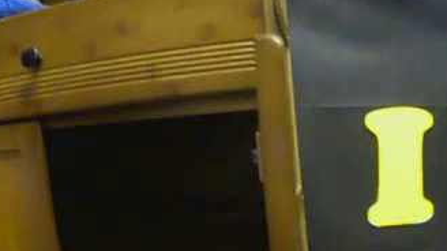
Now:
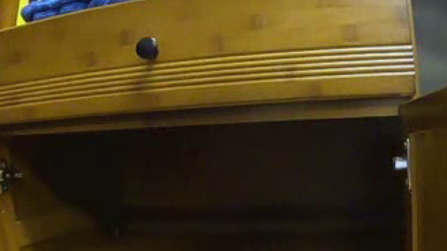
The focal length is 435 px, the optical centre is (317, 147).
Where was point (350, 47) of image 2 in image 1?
[204, 45]
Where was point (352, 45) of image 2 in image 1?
[206, 44]
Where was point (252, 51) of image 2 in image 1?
[120, 54]
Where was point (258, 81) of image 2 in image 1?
[123, 83]
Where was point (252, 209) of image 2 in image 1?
[166, 203]
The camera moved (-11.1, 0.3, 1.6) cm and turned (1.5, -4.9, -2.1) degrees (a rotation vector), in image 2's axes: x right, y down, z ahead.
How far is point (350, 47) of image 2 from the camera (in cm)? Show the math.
In image 1: (204, 45)
Lens distortion: too large to triangulate
Estimated depth: about 44.1 cm
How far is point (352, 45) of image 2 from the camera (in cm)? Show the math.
In image 1: (206, 44)
Lens distortion: too large to triangulate
Estimated depth: about 44.1 cm
